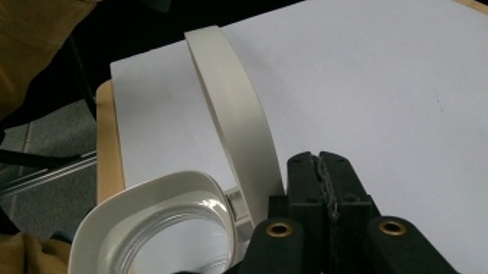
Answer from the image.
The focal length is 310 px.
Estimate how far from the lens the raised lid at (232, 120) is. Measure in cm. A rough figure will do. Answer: 9 centimetres, roughly.
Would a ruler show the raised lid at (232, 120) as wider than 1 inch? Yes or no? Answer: No.
